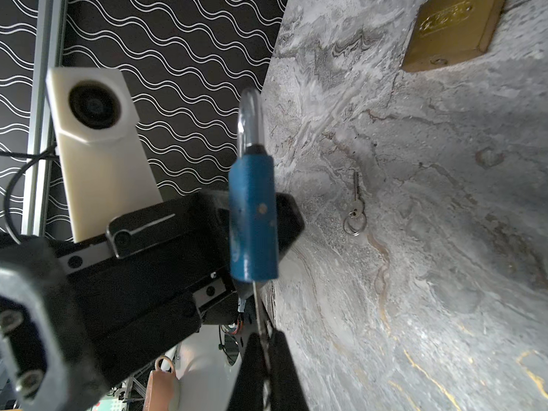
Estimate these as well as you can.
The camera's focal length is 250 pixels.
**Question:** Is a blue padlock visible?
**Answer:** Yes

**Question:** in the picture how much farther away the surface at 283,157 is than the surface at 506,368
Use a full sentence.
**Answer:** How much farther the surface at 283,157 is than the surface at 506,368 from the camera: 265 millimeters.

